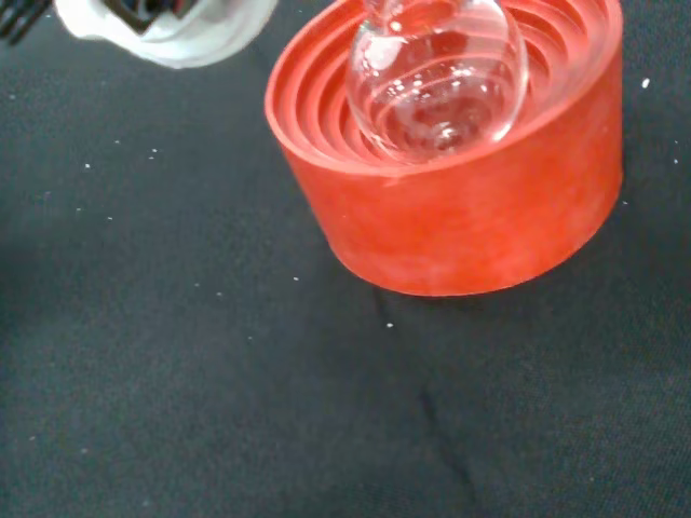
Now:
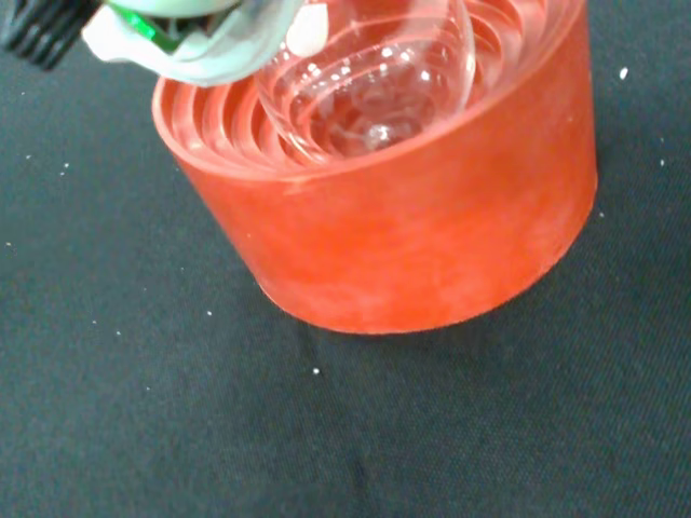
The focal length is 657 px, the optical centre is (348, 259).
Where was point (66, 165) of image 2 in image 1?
[154, 150]
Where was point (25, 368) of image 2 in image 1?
[141, 320]
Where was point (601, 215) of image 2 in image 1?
[625, 203]
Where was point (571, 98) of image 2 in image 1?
[606, 113]
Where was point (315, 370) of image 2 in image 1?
[389, 324]
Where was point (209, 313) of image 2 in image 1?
[296, 278]
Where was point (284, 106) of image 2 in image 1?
[367, 109]
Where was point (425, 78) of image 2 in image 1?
[484, 89]
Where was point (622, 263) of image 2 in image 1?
[640, 243]
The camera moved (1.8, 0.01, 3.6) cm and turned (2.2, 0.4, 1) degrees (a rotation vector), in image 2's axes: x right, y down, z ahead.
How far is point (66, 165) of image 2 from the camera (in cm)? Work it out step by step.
Same point in image 1: (154, 150)
Lens distortion: small
Without the rotation = (154, 150) rotated by (-2.2, -0.4, -1) degrees = (148, 179)
Disparity in x = 148 - 66 = 82 px
Pixels from centre = 148 - 348 = -200 px
Depth = (focal length * move right - pixels from centre * move ahead) / disparity = (657 * 1.8 - (-200) * 3.6) / 82 = (1182.6 - (-720)) / 82 = 1902.6 / 82 = 23.2 cm
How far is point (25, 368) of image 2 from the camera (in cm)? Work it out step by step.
Same point in image 1: (141, 320)
Lens distortion: small
Without the rotation = (141, 320) rotated by (-2.2, -0.4, -1) degrees = (136, 349)
Disparity in x = 136 - 25 = 111 px
Pixels from centre = 136 - 348 = -212 px
Depth = (focal length * move right - pixels from centre * move ahead) / disparity = (657 * 1.8 - (-212) * 3.6) / 111 = (1182.6 - (-763.2)) / 111 = 1945.8 / 111 = 17.5 cm
